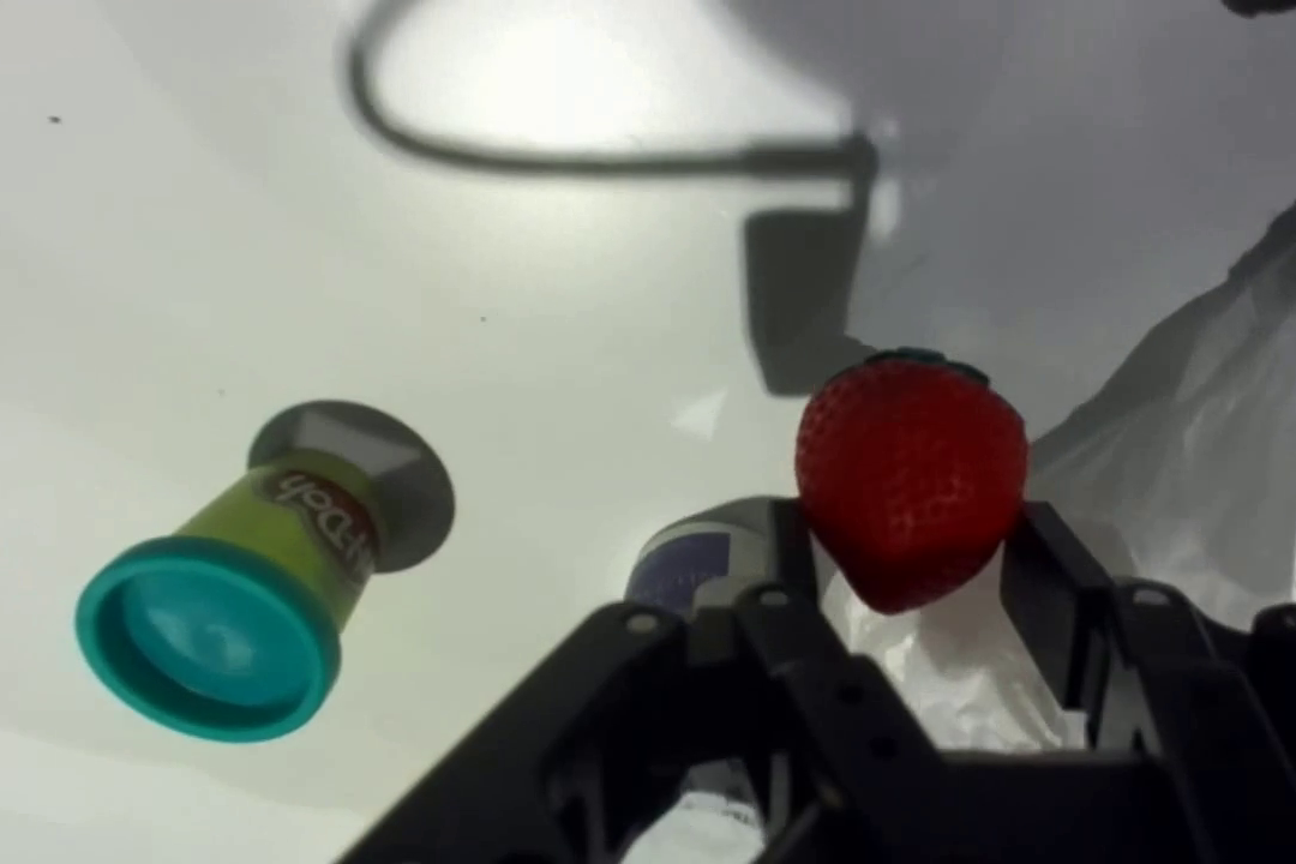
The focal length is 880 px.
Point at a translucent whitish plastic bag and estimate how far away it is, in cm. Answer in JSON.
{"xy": [1278, 469], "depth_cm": 20.2}
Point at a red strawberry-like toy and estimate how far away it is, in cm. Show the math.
Pixel: (910, 439)
Endpoints: (845, 372), (981, 567)
Span in the image = √((981 − 845)² + (567 − 372)²) = 238 px
Actual span ≈ 4.3 cm
Distance = focal length × actual span / span in the image = 880 × 4.3 / 238 = 15.9 cm
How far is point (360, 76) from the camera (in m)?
0.18
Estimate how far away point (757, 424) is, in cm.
21.6
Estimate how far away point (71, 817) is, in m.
0.29
